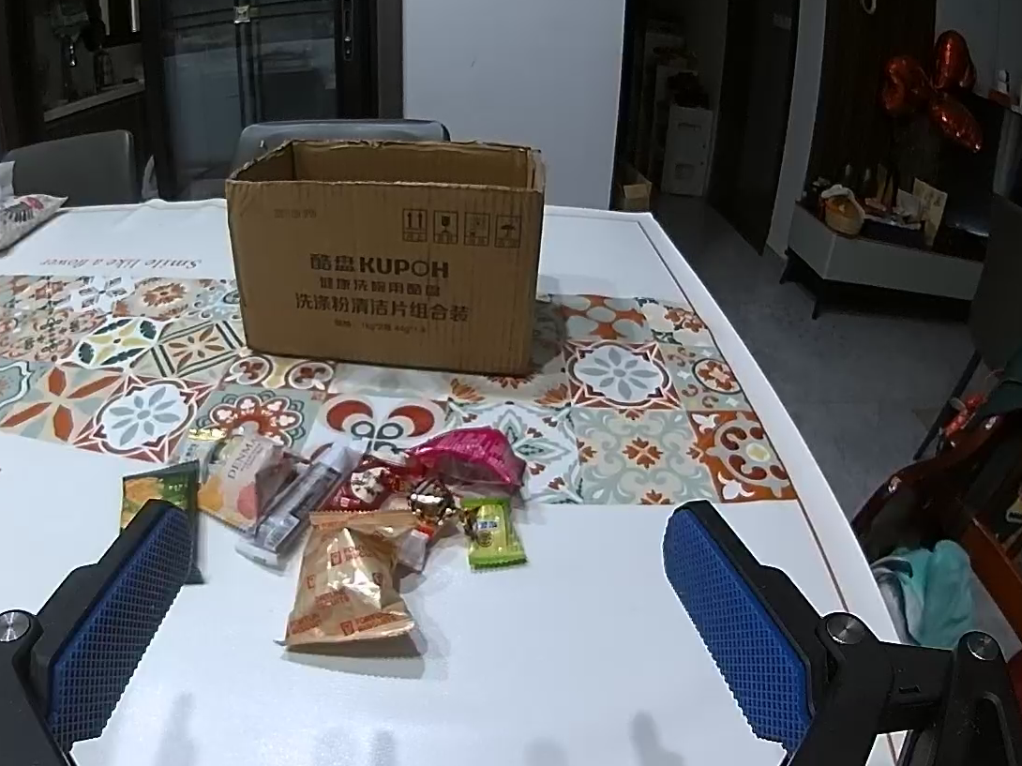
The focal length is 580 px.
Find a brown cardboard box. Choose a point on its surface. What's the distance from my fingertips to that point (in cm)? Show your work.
Where the fingertips would meet: pixel (432, 491), depth ≈ 12.9 cm
Brown cardboard box: pixel (400, 255), depth ≈ 40.8 cm
Forward = object depth - fingertip depth = 40.8 - 12.9 = 27.9 cm
Right of the fingertips ≈ -2.0 cm
Down from the fingertips ≈ -9.1 cm
Straight-line distance = √(forward² + right² + down²) = √(27.9² + (-2.0)² + (-9.1)²) = 29.4 cm
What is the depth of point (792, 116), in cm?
223.0
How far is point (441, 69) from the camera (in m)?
1.46
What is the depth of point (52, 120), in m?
1.91
